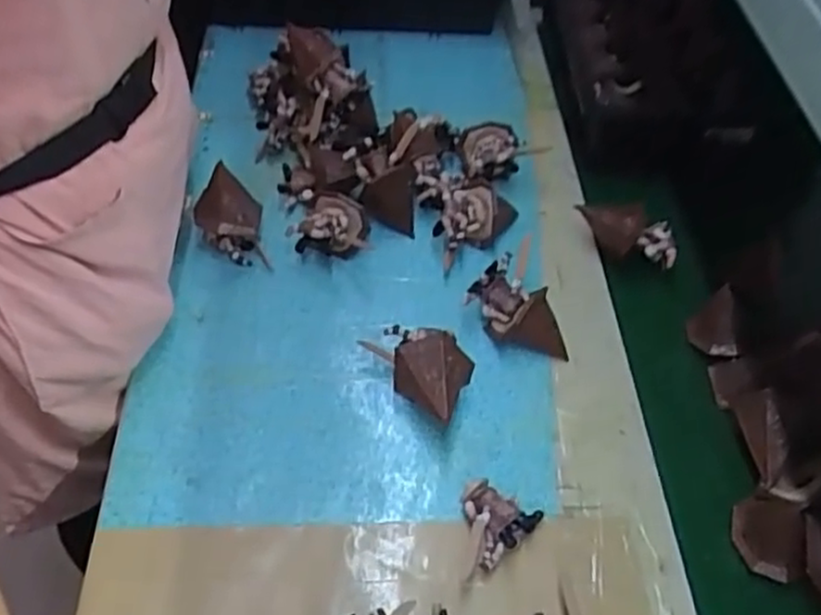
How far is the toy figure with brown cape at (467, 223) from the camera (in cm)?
72.5
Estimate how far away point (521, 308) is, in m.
0.641
